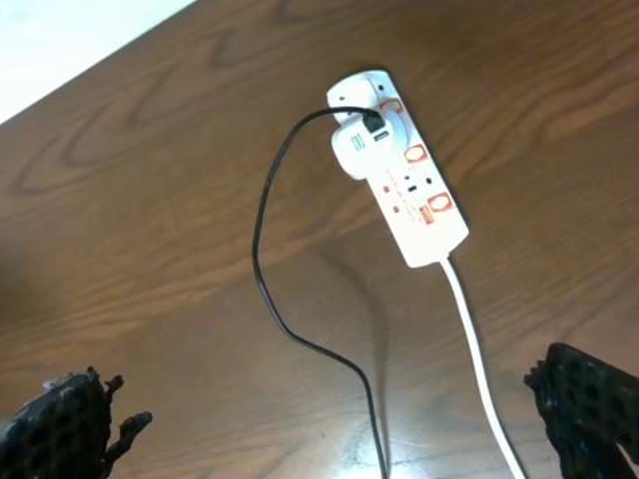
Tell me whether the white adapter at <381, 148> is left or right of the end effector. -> Looks like right.
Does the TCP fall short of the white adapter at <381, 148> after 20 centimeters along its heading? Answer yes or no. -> Yes
